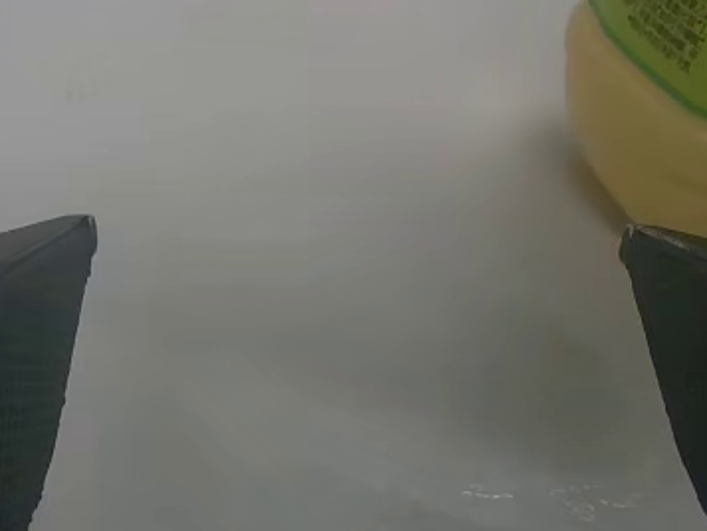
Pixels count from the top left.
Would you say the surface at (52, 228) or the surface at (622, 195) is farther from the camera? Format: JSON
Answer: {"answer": "surface at (622, 195)"}
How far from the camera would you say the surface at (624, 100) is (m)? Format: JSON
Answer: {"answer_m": 0.157}
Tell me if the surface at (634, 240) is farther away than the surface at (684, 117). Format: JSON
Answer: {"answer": false}
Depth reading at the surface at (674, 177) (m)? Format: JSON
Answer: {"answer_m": 0.156}
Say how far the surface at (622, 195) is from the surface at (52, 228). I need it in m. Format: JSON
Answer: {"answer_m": 0.124}
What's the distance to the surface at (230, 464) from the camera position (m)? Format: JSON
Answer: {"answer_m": 0.126}
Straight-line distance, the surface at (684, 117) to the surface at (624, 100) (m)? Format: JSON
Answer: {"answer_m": 0.013}
